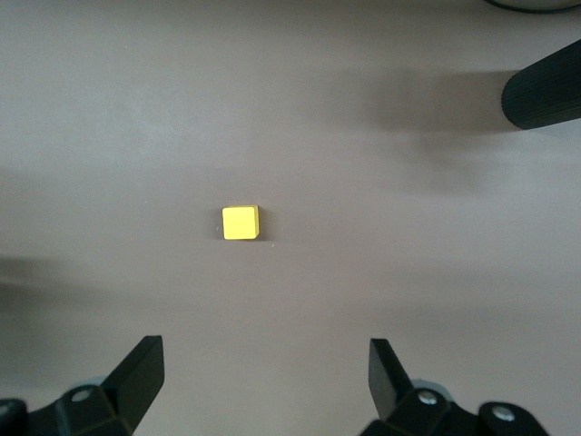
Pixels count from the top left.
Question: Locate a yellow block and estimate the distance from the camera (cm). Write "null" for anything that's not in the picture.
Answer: [241, 222], 54 cm

